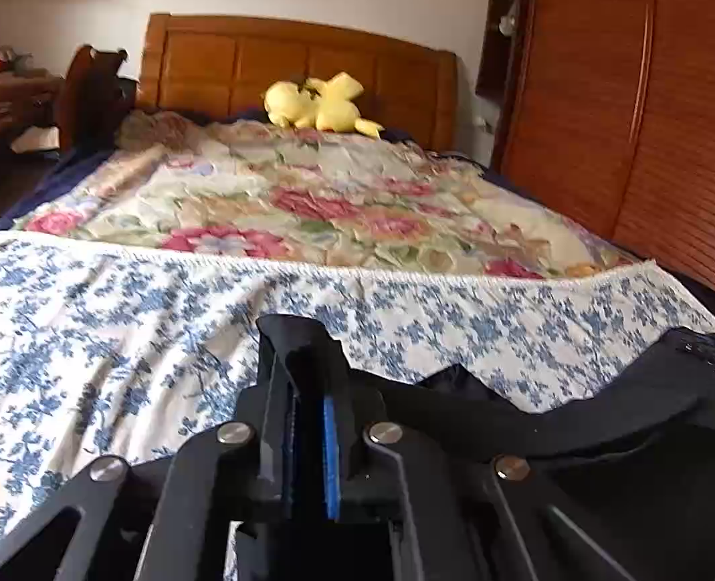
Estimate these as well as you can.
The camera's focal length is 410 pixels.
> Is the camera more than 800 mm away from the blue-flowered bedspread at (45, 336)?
No
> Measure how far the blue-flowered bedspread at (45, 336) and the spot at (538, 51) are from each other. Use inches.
69.3 in
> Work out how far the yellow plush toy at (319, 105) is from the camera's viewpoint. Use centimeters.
148.9 cm
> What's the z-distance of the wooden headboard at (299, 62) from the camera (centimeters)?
153.9 cm
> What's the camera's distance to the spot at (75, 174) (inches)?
30.9 in
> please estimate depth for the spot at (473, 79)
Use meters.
1.851 m
